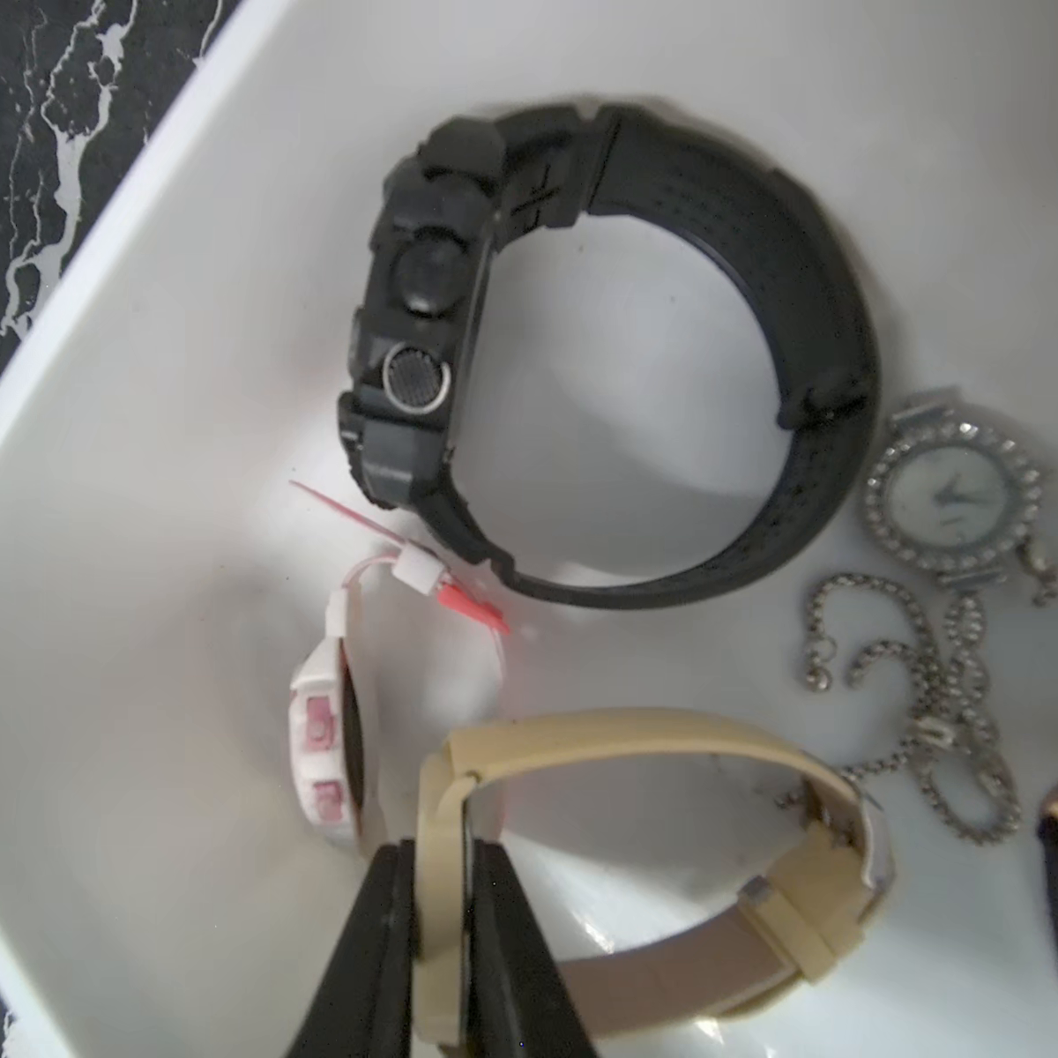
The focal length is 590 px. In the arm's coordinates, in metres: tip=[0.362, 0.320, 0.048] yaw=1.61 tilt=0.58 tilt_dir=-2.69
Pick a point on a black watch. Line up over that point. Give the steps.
Black watch: at (812, 302)
Spot straight below the gripper: (449, 872)
Gap right in the picture ≈ 0.059 m
Gap up in the picture ≈ 0.088 m
Picture right, in the arm's axes = (cos(yaw), sin(yaw)) = (cos(1.61), sin(1.61)) = (-0.039, 0.999)
Picture up, in the arm's axes = (-sin(yaw), cos(yaw)) = (-0.999, -0.039)
Move = gap right · picture right + gap up · picture up = 0.059 · (-0.039, 0.999) + 0.088 · (-0.999, -0.039) = (-0.090, 0.056) m
Goal = tip + move = (0.362, 0.320) + (-0.090, 0.056) = (0.272, 0.376) m
Distance to move = √((-0.090)² + 0.056²) = 0.106 m
Lined up before moving (within 0.02 m)? 0.106 ≥ 0.02, so no
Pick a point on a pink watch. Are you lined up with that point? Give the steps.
Pink watch: at (323, 733)
Spot straight below the gripper: (449, 872)
Gap right in the picture ≈ -0.021 m
Gap up in the picture ≈ 0.020 m
Picture right, in the arm's axes = (cos(yaw), sin(yaw)) = (cos(1.61), sin(1.61)) = (-0.039, 0.999)
Picture up, in the arm's axes = (-sin(yaw), cos(yaw)) = (-0.999, -0.039)
Move = gap right · picture right + gap up · picture up = -0.021 · (-0.039, 0.999) + 0.020 · (-0.999, -0.039) = (-0.019, -0.022) m
Goal = tip + move = (0.362, 0.320) + (-0.019, -0.022) = (0.343, 0.298) m
Distance to move = √((-0.019)² + (-0.022)²) = 0.029 m
Lined up (within 0.02 m)? 0.029 ≥ 0.02, so no
